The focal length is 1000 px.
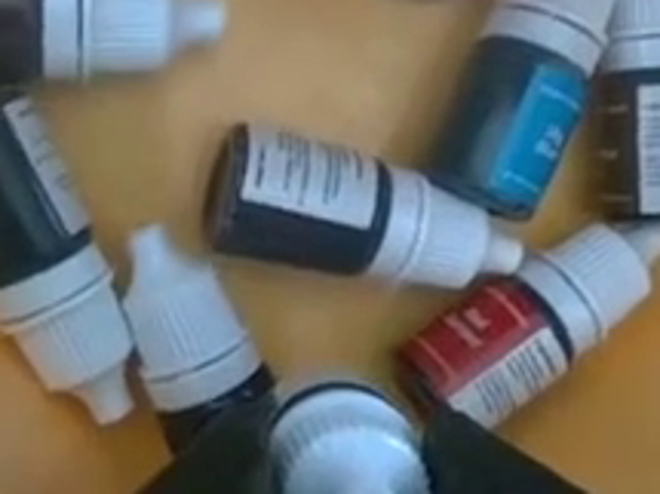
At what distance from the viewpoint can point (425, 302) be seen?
0.537 ft

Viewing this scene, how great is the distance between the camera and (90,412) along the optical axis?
14.4 cm

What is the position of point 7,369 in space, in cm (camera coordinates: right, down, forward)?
(-4.5, 1.7, 13.4)

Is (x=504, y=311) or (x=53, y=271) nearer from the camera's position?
(x=53, y=271)

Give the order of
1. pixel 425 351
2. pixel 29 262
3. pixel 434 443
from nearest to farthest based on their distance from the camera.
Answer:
1. pixel 434 443
2. pixel 29 262
3. pixel 425 351

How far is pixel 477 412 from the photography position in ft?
0.497

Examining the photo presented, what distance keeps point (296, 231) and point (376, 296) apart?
0.027 metres

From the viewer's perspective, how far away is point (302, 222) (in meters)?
0.139

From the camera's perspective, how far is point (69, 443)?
0.437 ft

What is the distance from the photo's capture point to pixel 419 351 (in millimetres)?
154

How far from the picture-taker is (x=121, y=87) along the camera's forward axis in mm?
150

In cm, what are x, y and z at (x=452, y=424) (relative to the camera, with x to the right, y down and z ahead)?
(1.2, 1.8, 10.0)

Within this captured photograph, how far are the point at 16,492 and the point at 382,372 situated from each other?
0.072 metres

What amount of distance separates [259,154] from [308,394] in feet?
0.142

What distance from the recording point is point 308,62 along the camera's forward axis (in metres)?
0.156

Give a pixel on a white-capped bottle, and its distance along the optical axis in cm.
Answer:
[345,477], 9.6 cm

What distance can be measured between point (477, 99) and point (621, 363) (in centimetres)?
4.8
